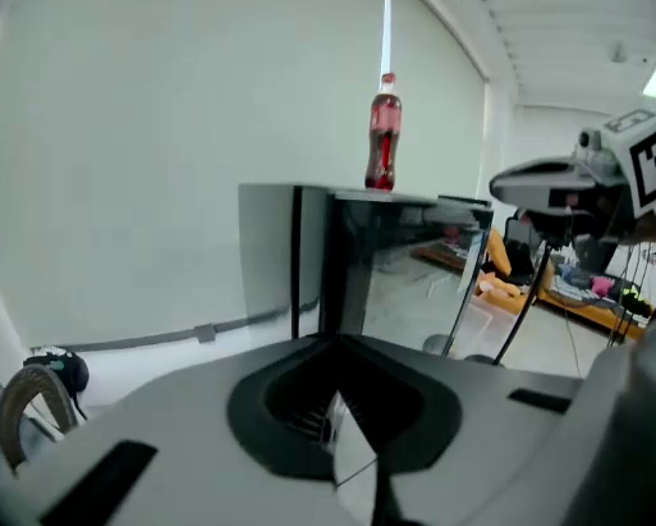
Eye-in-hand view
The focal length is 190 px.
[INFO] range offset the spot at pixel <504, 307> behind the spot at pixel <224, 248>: 67.5 centimeters.
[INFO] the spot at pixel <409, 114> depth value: 83.8 centimeters.
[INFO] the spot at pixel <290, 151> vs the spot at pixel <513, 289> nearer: The spot at pixel <290, 151>.
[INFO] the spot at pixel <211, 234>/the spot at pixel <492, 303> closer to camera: The spot at pixel <211, 234>.
